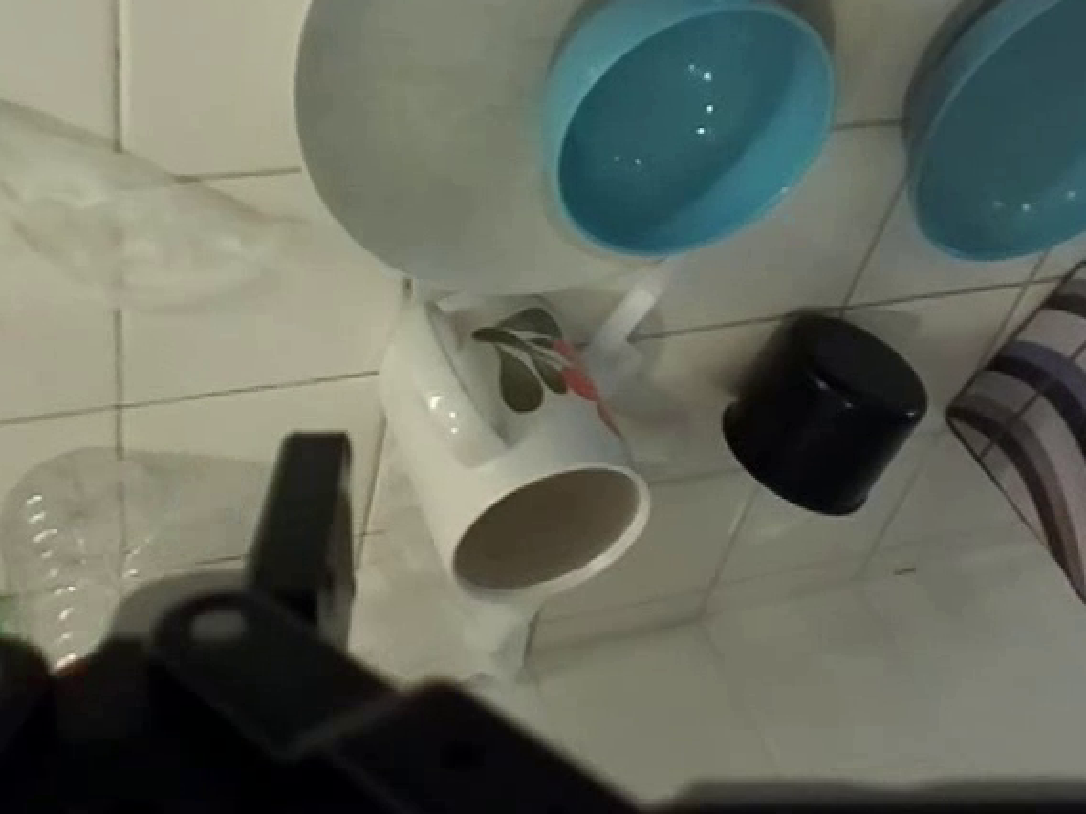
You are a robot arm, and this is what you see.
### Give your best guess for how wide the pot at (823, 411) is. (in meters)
Approx. 0.076 meters

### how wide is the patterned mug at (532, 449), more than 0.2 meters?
No

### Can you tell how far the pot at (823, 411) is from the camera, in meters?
Approx. 0.606 meters

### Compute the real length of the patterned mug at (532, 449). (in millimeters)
Approx. 126 millimeters

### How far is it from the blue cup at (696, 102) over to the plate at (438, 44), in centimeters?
Approx. 9.6 centimeters

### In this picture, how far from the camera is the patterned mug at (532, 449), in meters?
Approx. 0.501 meters

